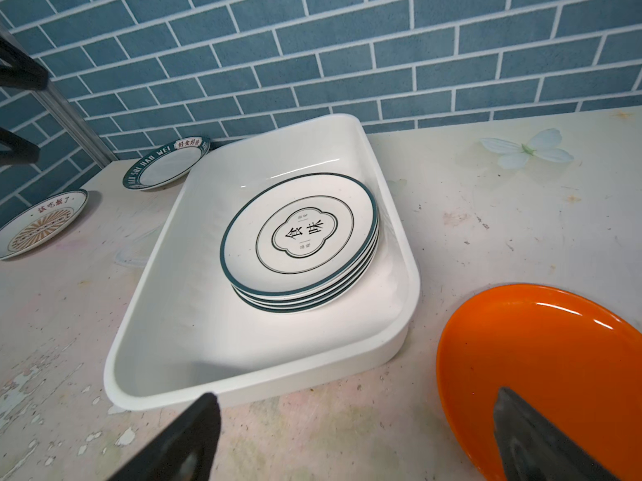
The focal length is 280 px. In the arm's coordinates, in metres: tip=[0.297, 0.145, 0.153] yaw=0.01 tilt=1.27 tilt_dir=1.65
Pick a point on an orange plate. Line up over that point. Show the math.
Orange plate: at (530, 339)
Spot straight below the gripper: (394, 477)
Gap right in the picture ≈ 0.119 m
Gap up in the picture ≈ 0.078 m
Picture right, in the arm's axes = (cos(yaw), sin(yaw)) = (cos(0.01), sin(0.01)) = (1.000, 0.010)
Picture up, in the arm's axes = (-sin(yaw), cos(yaw)) = (-0.010, 1.000)
Move = gap right × picture right + gap up × picture up = 0.119 × (1.000, 0.010) + 0.078 × (-0.010, 1.000) = (0.118, 0.079) m
Target = tip + move = (0.297, 0.145) + (0.118, 0.079) = (0.415, 0.224) m
Distance to move = √(0.118² + 0.079²) = 0.142 m
Lined up before the move (within 0.02 m)? 0.142 ≥ 0.02, so no
